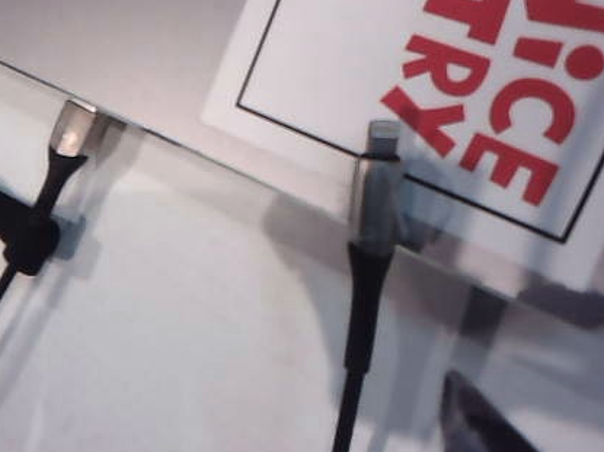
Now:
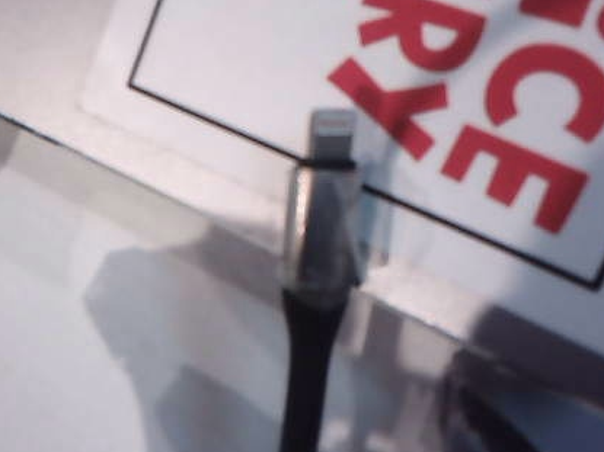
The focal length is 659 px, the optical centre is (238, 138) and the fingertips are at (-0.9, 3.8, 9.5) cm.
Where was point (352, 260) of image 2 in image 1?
[397, 224]
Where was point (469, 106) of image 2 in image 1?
[479, 120]
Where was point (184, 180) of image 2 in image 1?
[276, 172]
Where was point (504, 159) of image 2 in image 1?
[502, 156]
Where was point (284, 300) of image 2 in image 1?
[349, 251]
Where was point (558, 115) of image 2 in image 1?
[539, 126]
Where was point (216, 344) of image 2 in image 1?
[294, 299]
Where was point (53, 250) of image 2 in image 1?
[167, 231]
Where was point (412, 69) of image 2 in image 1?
[440, 94]
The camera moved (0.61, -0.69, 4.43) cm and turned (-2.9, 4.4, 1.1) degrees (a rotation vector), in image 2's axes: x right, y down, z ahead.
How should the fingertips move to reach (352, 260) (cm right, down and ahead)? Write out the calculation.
In image 1: (397, 224)
Lens distortion: small
With the camera's turn undone = (397, 224) rotated by (2.9, -4.4, -1.1) degrees = (345, 187)
Parallax in y = 187 - 260 = -73 px
Pixels from centre = 187 - 138 = 49 px
Depth = (focal length * move down - pixels from centre * move ahead) / parallax = (659 * (-0.69) - 49 * 4.43) / (-73) = (-454.71 - 217.07) / (-73) = -671.78 / (-73) = 9.2 cm
Right of the camera = (x - centre x) * depth / focal length = (352 - 238) * 9.2 / 659 = 1.6 cm
Down from the camera = (y - centre y) * depth / focal length = (260 - 138) * 9.2 / 659 = 1.7 cm
From the fingertips = (right, down, depth) - fingertips = (1.6, 1.7, 9.2) - (-0.9, 3.8, 9.5) = (2.5, -2.1, -0.3) cm
Would closing now pinch that exact spot? no
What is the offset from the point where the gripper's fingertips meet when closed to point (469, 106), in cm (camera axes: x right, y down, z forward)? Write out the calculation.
In image 1: (479, 120)
Lens distortion: small
With the camera's turn undone = (479, 120) rotated by (2.9, -4.4, -1.1) degrees = (423, 83)
Parallax in x = 423 - 469 = -46 px
Pixels from centre = 423 - 238 = 185 px
Depth = (focal length * move right - pixels from centre * move ahead) / parallax = (659 * 0.61 - 185 * 4.43) / (-46) = (401.99 - 819.55) / (-46) = -417.56 / (-46) = 9.1 cm
Right of the camera = (x - centre x) * depth / focal length = (469 - 238) * 9.1 / 659 = 3.2 cm
Down from the camera = (y - centre y) * depth / focal length = (106 - 138) * 9.1 / 659 = -0.4 cm
From the fingertips = (right, down, depth) - fingertips = (3.2, -0.4, 9.1) - (-0.9, 3.8, 9.5) = (4.1, -4.2, -0.4) cm
Would closing now pinch that exact spot? no
